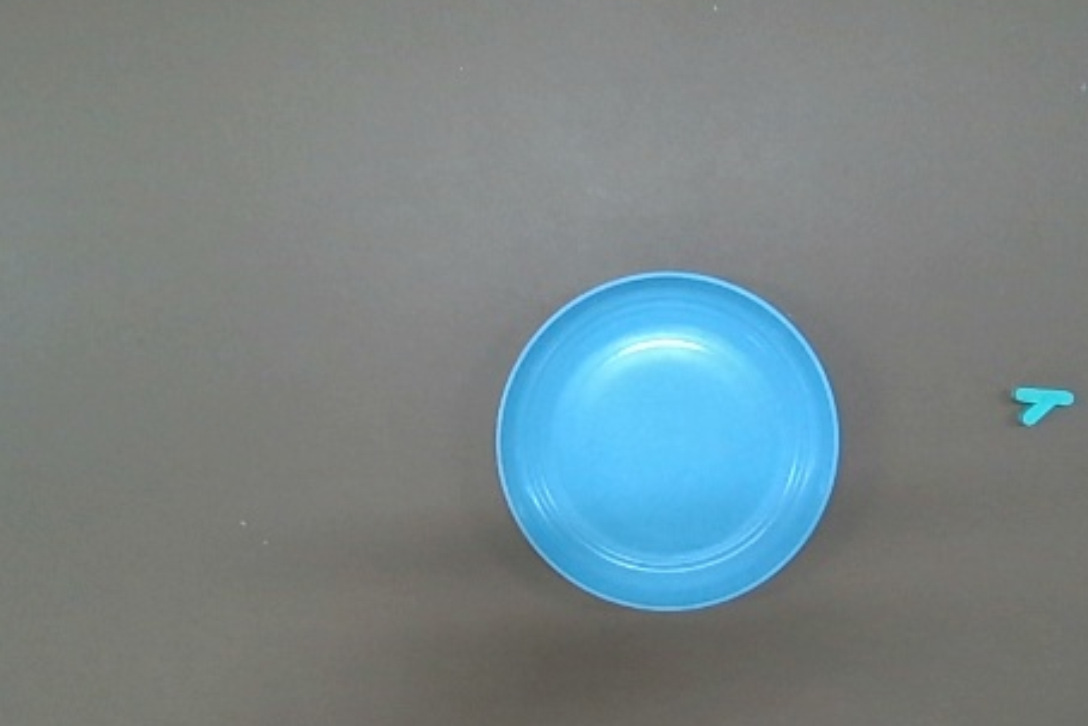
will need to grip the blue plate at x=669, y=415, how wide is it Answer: 19.7 centimetres
